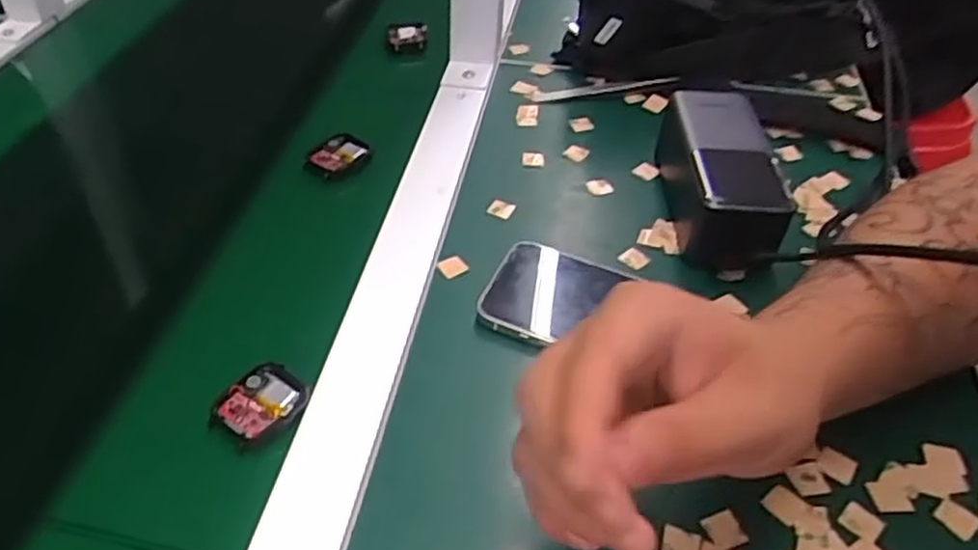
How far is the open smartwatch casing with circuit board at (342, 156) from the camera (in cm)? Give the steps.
Opposite edges: (315, 172), (363, 141)
Real size: about 4.2 cm
Size in the image = sqrt((363 - 315)^2 + (172 - 141)^2) = 57 px
Focal length: about 740 px
Depth = focal length * real size / size in the image = 740 * 4.2 / 57 = 54.5 cm
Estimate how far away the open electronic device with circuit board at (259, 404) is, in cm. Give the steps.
Opposite edges: (229, 432), (292, 374)
Real size: about 4.5 cm
Size in the image = sqrt((292 - 229)^2 + (432 - 374)^2) = 86 px
Depth = focal length * real size / size in the image = 740 * 4.5 / 86 = 38.7 cm
